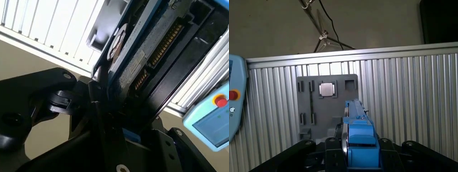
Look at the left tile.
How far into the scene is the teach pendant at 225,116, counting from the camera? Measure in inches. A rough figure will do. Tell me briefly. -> 21 in.
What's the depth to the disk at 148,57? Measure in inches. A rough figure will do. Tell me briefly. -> It's roughly 4 in from the lens.
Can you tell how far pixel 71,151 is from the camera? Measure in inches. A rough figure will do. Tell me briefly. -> About 3 in.
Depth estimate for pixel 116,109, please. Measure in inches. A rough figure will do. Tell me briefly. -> That's 4 in.
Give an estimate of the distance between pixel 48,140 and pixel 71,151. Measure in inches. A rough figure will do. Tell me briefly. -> About 68 in apart.
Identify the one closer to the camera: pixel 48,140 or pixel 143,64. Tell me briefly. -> Pixel 143,64.
